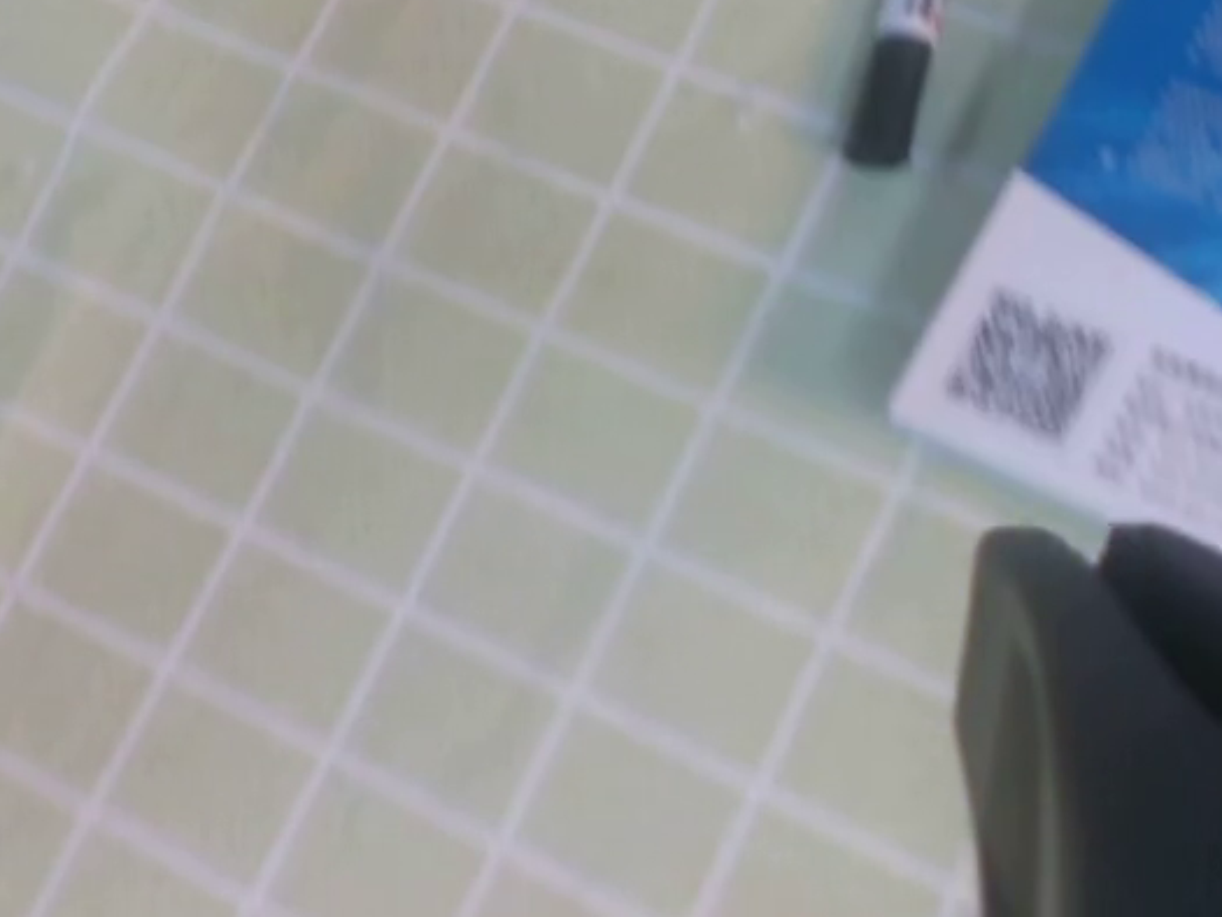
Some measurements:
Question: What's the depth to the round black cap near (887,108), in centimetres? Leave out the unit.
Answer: 34.8

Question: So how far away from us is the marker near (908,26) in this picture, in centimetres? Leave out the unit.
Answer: 36.0

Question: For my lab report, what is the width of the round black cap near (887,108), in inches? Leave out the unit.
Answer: 0.6

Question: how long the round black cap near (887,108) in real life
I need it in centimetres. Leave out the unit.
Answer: 3.2

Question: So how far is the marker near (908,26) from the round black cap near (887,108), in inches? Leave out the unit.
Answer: 1.1

